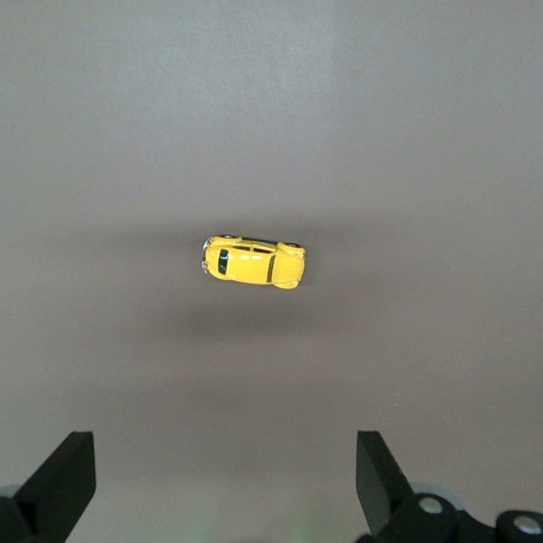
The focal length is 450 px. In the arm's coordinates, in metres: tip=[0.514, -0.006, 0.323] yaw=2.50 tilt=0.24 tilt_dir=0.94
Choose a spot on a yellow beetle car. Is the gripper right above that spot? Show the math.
Yellow beetle car: pixel (249, 261)
Going straight down, the gripper lands at: (243, 230)
Offset right in the picture ≈ 0.007 m
Offset up in the picture ≈ -0.024 m
Picture right, in the arm's axes = (cos(yaw), sin(yaw)) = (cos(2.50), sin(2.50)) = (-0.801, 0.598)
Picture up, in the arm's axes = (-sin(yaw), cos(yaw)) = (-0.598, -0.801)
Move = offset right · picture right + offset up · picture up = 0.007 · (-0.801, 0.598) + (-0.024) · (-0.598, -0.801) = (0.009, 0.023) m
Goal = tip + move = (0.514, -0.006) + (0.009, 0.023) = (0.523, 0.017) m
Distance to move = √(0.009² + 0.023²) = 0.025 m
Lined up (within 0.02 m)? 0.025 ≥ 0.02, so no
